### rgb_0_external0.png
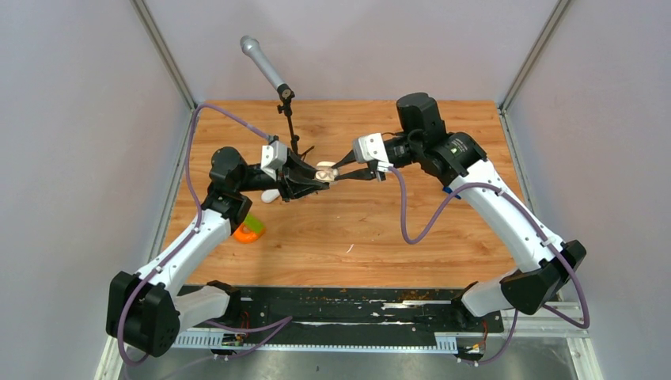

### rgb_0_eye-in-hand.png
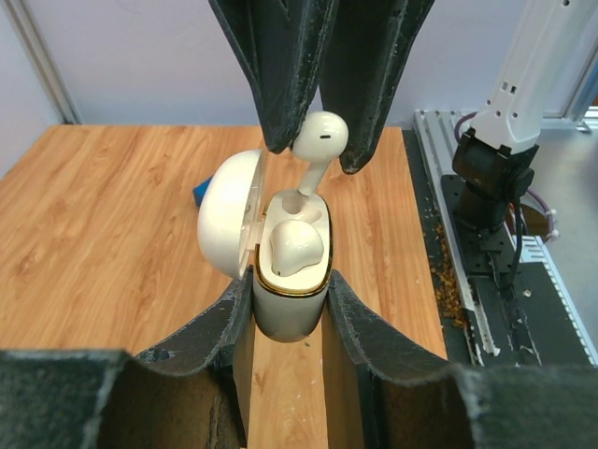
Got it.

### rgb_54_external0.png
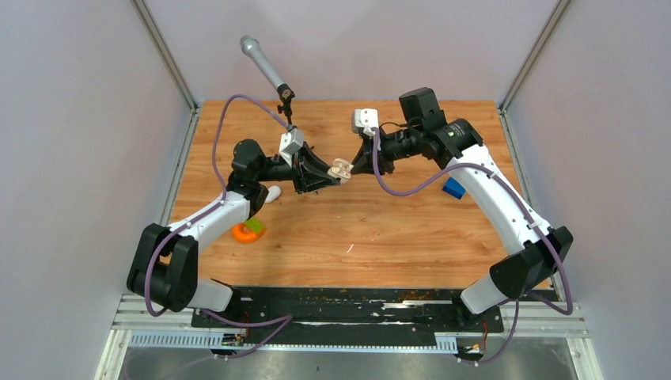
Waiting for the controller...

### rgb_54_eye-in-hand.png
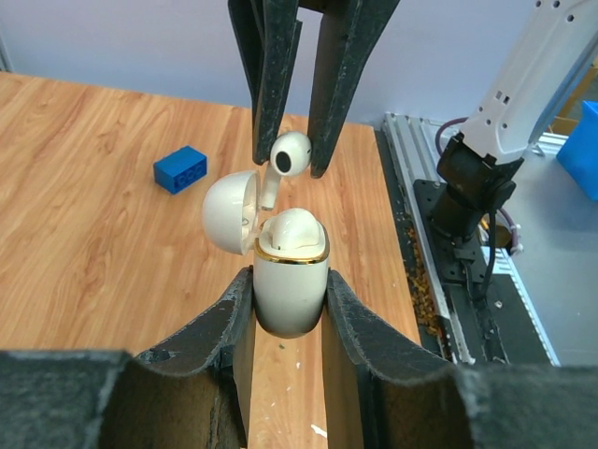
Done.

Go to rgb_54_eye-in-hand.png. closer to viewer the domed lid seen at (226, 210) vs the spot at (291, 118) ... the domed lid seen at (226, 210)
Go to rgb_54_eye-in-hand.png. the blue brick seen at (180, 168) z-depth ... 54 cm
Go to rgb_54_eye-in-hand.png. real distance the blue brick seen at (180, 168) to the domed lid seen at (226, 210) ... 45 cm
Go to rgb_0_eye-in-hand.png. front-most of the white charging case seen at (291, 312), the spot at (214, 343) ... the spot at (214, 343)
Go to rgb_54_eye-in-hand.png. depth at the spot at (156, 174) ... 54 cm
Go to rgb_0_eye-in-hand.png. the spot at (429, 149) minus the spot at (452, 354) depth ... 26 cm
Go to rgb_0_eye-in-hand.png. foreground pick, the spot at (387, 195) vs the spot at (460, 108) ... the spot at (387, 195)
